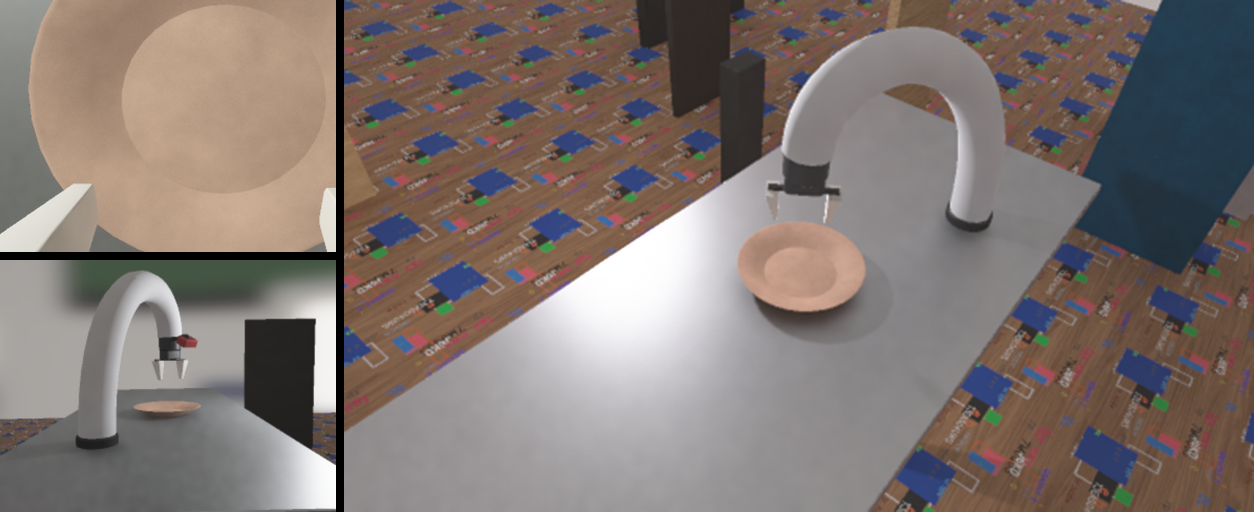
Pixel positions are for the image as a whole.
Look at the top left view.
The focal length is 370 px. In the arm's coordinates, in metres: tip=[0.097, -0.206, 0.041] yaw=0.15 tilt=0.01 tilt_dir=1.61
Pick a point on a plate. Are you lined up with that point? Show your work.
Plate: at (225, 81)
Spot straight below the gripper: (210, 92)
Offset right in the image: about 0.009 m
Offset up in the image: about 0.007 m
Image right, in the arm's axes = (cos(yaw), sin(yaw)) = (cos(0.15), sin(0.15)) = (0.989, 0.149)
Image up, in the arm's axes = (-sin(yaw), cos(yaw)) = (-0.149, 0.989)
Move = offset right * image right + offset up * image up = 0.009 * (0.989, 0.149) + 0.007 * (-0.149, 0.989) = (0.008, 0.008) m
Goal = tip + move = (0.097, -0.206) + (0.008, 0.008) = (0.105, -0.198) m
Length of the move = sqrt(0.008^2 + 0.008^2) = 0.011 m
Lined up (within 0.02 m)? 0.011 < 0.02, so yes
